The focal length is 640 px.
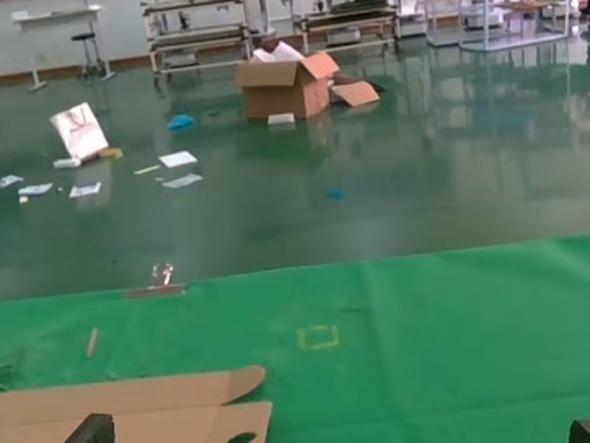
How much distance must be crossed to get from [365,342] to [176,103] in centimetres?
511.1

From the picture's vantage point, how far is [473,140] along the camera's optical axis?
3.85 metres

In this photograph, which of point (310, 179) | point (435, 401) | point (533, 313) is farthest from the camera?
point (310, 179)

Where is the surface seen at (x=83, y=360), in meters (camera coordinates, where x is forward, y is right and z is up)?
(0.656, -0.211, -0.139)

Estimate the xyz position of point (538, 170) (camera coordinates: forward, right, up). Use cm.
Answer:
(329.5, 126.8, 26.8)

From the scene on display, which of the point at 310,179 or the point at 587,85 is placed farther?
the point at 587,85

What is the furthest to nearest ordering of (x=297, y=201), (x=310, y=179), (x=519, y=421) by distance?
(x=310, y=179) > (x=297, y=201) > (x=519, y=421)

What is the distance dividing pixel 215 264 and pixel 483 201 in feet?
4.23

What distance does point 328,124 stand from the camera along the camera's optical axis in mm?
4481

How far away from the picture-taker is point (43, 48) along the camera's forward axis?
20.929 ft

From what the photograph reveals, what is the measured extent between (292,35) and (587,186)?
4.23 metres

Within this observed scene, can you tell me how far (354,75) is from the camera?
5.67 meters

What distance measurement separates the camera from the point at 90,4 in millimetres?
6248

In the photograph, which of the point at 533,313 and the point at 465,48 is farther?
the point at 465,48

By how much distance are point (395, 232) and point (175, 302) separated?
216.4 centimetres

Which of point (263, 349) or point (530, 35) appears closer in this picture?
point (263, 349)

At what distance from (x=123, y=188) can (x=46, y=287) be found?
1.12 meters

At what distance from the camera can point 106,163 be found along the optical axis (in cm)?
421.8

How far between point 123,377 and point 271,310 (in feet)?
0.54

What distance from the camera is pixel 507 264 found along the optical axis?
717 mm

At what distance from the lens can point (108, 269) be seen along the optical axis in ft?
9.18

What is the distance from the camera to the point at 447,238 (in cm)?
270.9

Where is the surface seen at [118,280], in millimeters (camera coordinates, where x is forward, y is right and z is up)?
(2696, -734, -243)
